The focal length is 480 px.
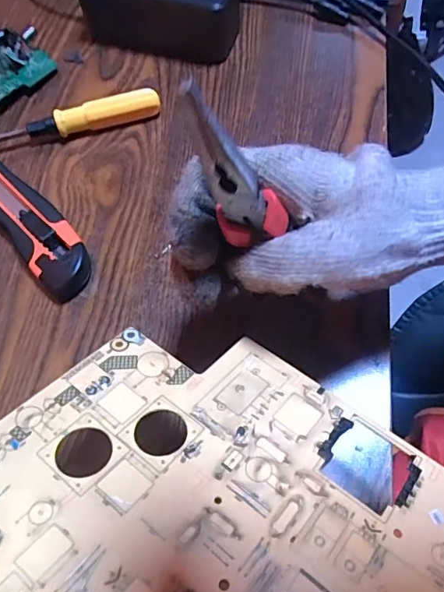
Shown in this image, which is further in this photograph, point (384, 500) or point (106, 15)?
point (106, 15)

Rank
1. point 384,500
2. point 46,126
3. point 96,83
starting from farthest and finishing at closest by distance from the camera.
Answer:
point 96,83 → point 46,126 → point 384,500

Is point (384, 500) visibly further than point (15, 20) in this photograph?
No

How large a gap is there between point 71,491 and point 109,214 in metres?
0.216

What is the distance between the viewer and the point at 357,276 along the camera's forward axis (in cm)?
21.1

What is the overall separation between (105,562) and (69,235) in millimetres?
219

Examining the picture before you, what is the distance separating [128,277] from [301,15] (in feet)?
0.991

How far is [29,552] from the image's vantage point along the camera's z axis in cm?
17.9

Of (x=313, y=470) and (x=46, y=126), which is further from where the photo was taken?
(x=46, y=126)

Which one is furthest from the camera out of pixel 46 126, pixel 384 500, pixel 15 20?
pixel 15 20

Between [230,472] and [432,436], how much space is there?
1.047 feet

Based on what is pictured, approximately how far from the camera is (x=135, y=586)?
0.567 ft

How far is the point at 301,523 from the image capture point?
194 millimetres

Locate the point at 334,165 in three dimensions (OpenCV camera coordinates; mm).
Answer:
(50, -57, 214)

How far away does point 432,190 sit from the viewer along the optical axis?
218 mm

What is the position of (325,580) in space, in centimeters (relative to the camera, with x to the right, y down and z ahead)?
(4.0, 10.9, 17.9)

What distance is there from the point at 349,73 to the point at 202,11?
0.428 feet

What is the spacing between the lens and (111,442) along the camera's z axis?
8.44 inches

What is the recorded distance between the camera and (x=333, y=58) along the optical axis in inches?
16.78

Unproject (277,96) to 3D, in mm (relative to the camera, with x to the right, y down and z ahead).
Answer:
(47, -166, 409)

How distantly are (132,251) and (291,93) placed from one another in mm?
194

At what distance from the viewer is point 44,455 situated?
20.7 centimetres

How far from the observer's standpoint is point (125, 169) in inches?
15.03
